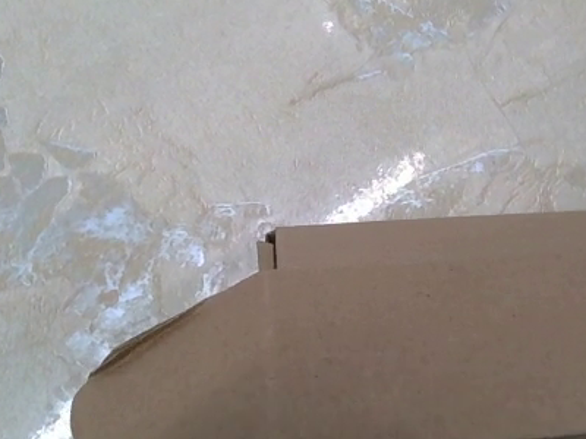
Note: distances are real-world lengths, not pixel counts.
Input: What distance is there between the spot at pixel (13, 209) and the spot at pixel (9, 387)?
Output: About 2.9 in
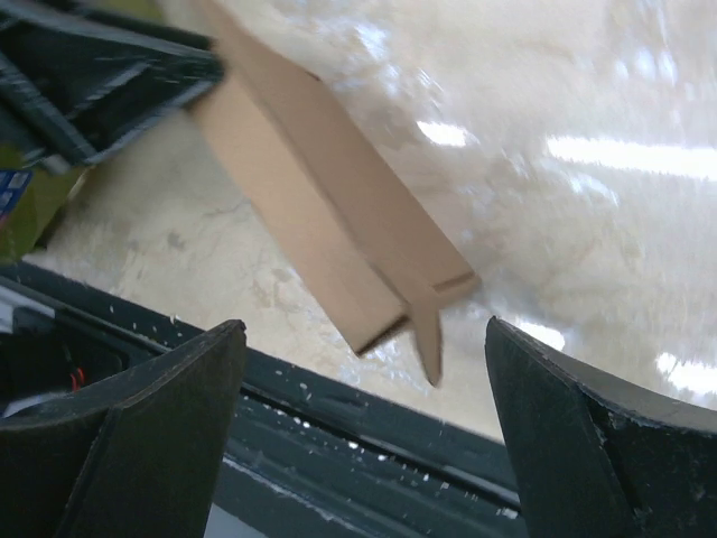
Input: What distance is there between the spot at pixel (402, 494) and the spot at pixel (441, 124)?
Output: About 9.8 in
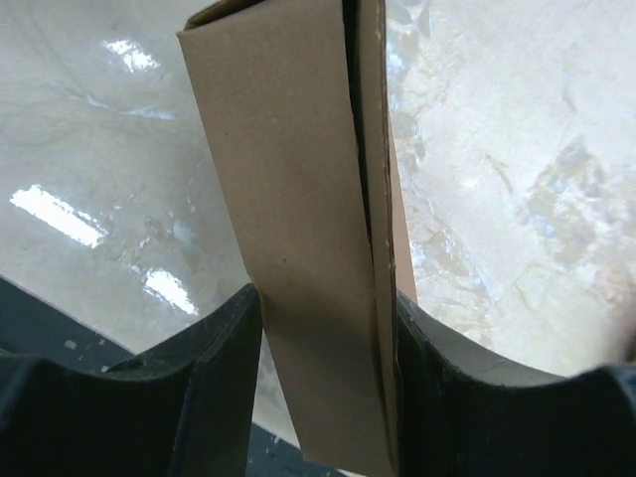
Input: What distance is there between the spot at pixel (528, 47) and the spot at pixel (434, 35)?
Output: About 2.9 in
